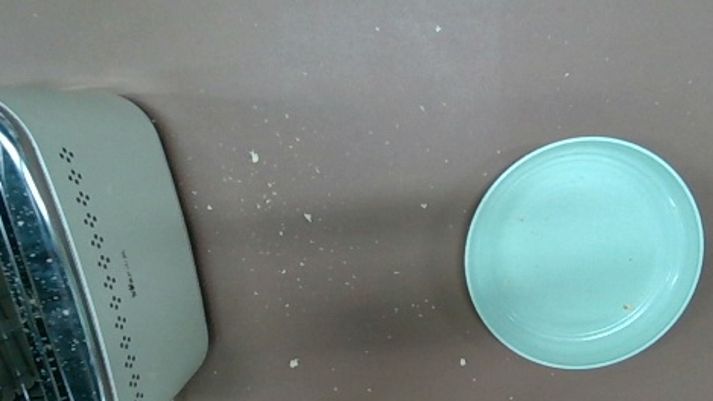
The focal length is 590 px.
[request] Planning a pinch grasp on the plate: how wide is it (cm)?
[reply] 19.9cm
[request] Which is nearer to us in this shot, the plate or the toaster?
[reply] the toaster
